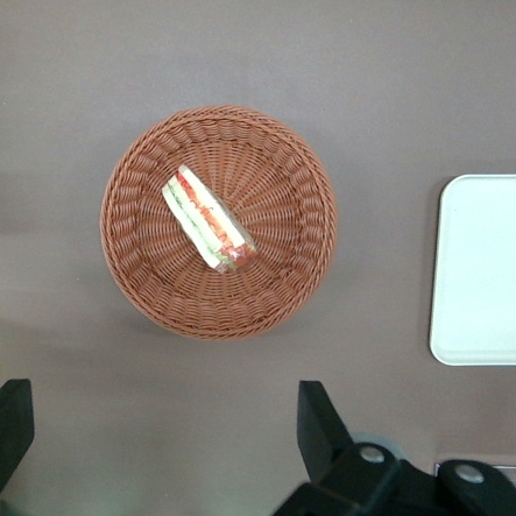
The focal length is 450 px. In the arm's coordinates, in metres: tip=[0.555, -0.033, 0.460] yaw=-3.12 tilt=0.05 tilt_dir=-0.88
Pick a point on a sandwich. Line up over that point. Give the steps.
Sandwich: at (210, 220)
Going straight down, the gripper lands at: (200, 251)
Offset right in the picture ≈ 0.012 m
Offset up in the picture ≈ 0.033 m
Picture right, in the arm's axes = (cos(yaw), sin(yaw)) = (cos(-3.12), sin(-3.12)) = (-1.000, -0.022)
Picture up, in the arm's axes = (-sin(yaw), cos(yaw)) = (0.022, -1.000)
Move = offset right · picture right + offset up · picture up = 0.012 · (-1.000, -0.022) + 0.033 · (0.022, -1.000) = (-0.011, -0.033) m
Goal = tip + move = (0.555, -0.033) + (-0.011, -0.033) = (0.544, -0.066) m
Distance to move = √((-0.011)² + (-0.033)²) = 0.035 m
Lined up already (within 0.02 m)? 0.035 ≥ 0.02, so no
